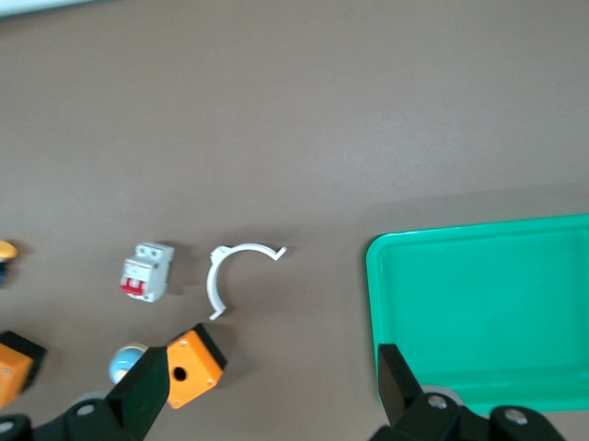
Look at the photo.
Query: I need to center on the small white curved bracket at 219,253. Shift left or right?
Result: Left.
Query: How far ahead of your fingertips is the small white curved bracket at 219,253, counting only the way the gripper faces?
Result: 35.5 cm.
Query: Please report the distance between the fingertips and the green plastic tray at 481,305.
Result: 44.1 cm.
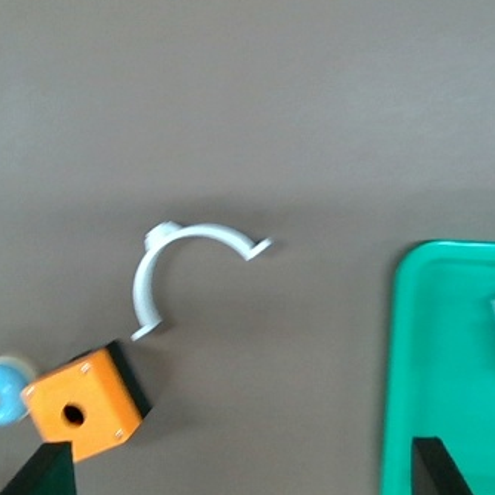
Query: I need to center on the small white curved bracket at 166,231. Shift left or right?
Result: Left.
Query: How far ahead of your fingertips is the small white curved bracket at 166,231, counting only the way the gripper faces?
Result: 35.5 cm.
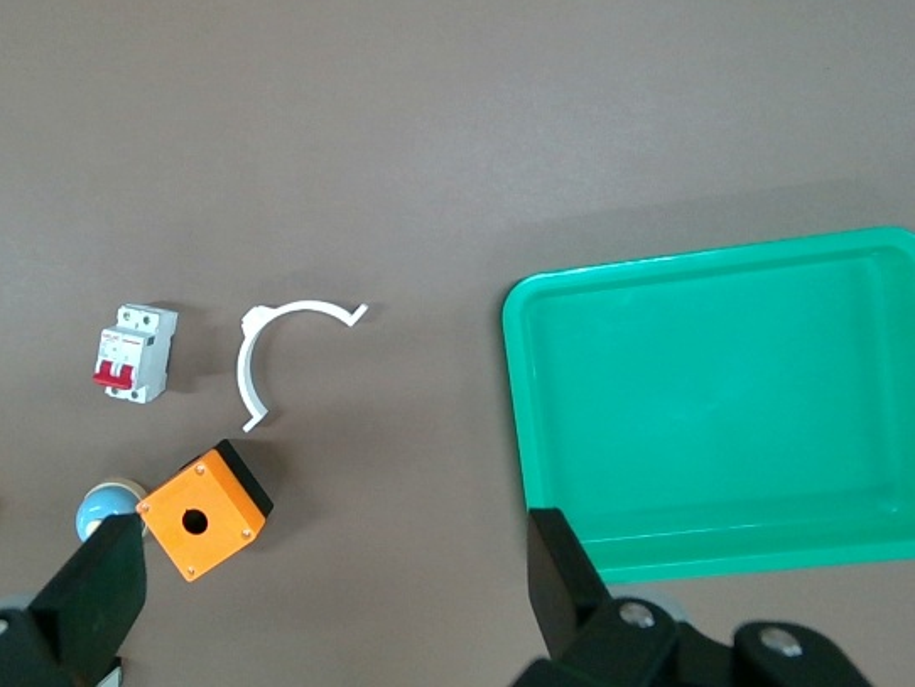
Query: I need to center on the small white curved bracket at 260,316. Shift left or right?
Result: Left.
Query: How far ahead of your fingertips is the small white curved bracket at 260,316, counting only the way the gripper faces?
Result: 40.4 cm.
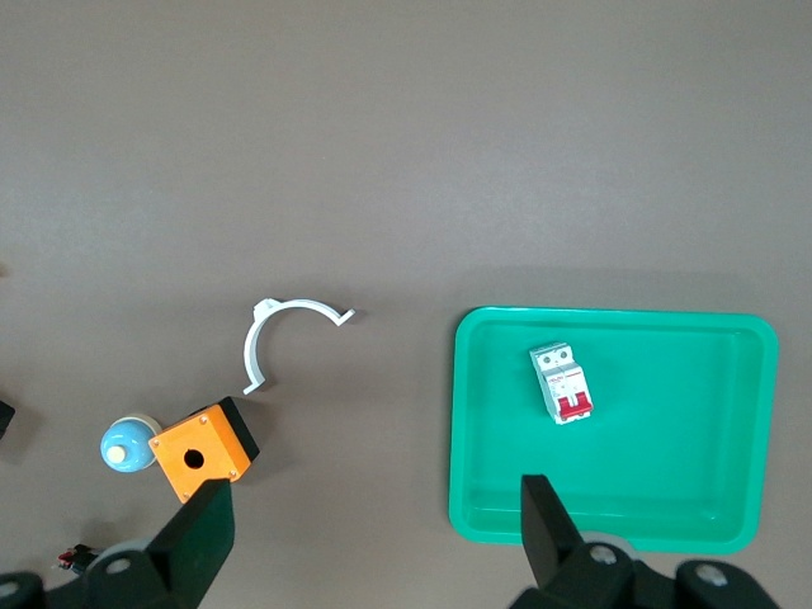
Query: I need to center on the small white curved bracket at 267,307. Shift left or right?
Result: Left.
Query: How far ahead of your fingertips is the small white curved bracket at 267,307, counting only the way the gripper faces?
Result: 38.0 cm.
